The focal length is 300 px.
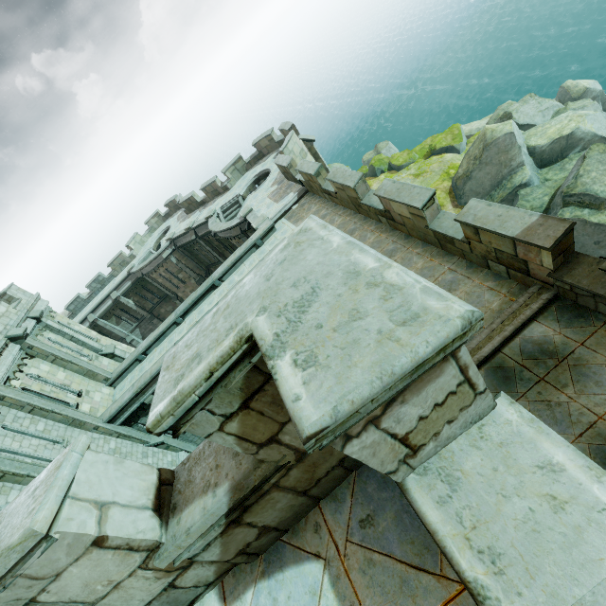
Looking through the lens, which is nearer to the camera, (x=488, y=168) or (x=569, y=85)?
(x=488, y=168)

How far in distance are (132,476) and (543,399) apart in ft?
22.5

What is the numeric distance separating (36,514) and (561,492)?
244 centimetres

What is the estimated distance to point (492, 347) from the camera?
6715 millimetres

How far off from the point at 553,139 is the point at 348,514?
2742cm

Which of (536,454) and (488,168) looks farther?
(488,168)

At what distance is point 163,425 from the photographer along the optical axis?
1436mm

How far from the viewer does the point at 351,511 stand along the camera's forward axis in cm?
222

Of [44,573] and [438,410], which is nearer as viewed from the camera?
[438,410]

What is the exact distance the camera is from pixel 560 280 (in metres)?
6.15

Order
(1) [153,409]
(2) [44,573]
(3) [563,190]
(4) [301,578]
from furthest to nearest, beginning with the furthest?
(3) [563,190]
(4) [301,578]
(2) [44,573]
(1) [153,409]

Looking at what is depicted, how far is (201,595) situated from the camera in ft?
8.16

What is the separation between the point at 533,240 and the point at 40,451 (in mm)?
18580

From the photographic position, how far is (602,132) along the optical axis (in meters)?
20.1

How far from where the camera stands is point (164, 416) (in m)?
1.42

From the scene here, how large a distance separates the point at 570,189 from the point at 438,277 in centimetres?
1442

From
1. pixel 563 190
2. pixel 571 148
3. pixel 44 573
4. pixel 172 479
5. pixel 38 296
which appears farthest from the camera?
pixel 571 148

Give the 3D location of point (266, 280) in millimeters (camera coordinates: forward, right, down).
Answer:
(1646, -198, -121)

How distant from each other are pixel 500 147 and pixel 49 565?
2710 centimetres

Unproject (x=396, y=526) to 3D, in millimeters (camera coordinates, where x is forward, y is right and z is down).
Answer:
(2012, 619, 1487)

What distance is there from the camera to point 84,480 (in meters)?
1.89

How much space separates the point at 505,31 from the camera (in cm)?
5891

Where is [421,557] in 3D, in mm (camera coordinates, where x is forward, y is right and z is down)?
(1851, 726, 1553)
